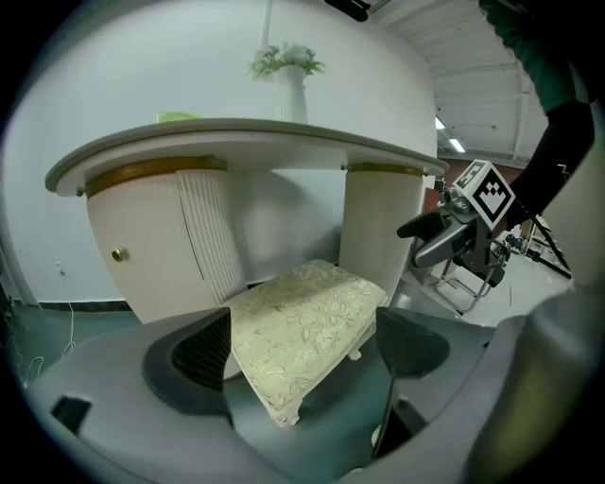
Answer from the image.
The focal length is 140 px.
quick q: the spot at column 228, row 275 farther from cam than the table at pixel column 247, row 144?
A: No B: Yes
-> B
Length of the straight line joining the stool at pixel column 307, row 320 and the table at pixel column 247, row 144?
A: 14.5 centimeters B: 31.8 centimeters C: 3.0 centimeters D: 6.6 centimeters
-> B
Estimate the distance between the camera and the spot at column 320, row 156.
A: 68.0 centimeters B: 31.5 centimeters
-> B
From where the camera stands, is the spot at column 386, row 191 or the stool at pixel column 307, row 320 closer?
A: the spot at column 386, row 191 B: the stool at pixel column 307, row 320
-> B
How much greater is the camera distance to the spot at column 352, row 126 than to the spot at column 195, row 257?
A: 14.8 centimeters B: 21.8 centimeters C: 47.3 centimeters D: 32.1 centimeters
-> C
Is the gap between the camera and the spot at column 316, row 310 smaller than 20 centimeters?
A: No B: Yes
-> A
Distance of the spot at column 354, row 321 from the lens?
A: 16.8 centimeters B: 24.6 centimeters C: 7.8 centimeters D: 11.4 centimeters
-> B
